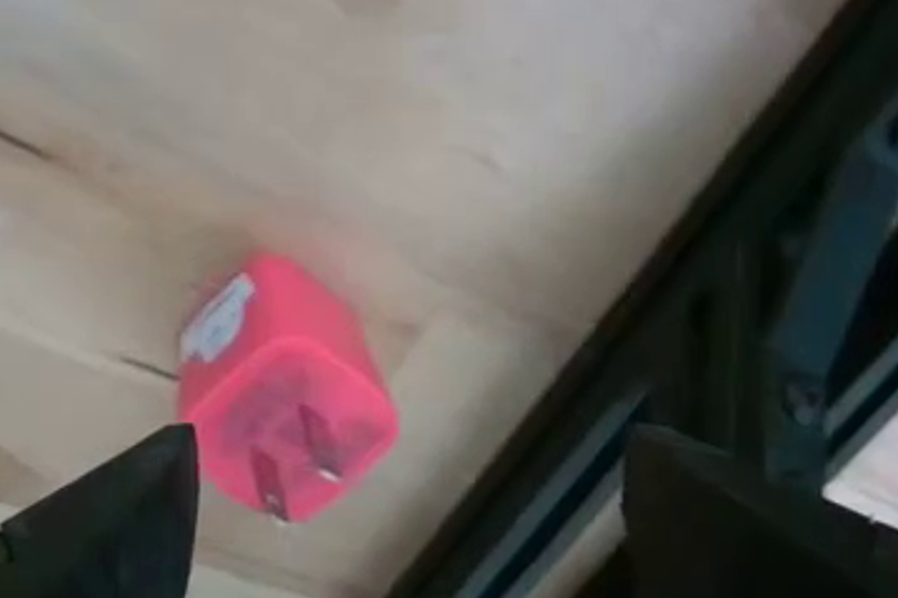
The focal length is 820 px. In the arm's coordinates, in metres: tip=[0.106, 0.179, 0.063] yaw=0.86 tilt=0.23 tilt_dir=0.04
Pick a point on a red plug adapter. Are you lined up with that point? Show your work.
Red plug adapter: pixel (286, 406)
Going straight down, the gripper lands at: (341, 227)
Gap right in the picture ~ -0.017 m
Gap up in the picture ~ -0.016 m
Picture right, in the arm's axes = (cos(yaw), sin(yaw)) = (cos(0.86), sin(0.86)) = (0.652, 0.758)
Picture up, in the arm's axes = (-sin(yaw), cos(yaw)) = (-0.758, 0.652)
Move = gap right * picture right + gap up * picture up = -0.017 * (0.652, 0.758) + (-0.016) * (-0.758, 0.652) = (0.001, -0.023) m
Target = tip + move = (0.106, 0.179) + (0.001, -0.023) = (0.107, 0.156) m
Distance to move = sqrt(0.001**2 + (-0.023)**2) = 0.023 m
Lined up (within 0.02 m)? 0.023 >= 0.02, so no
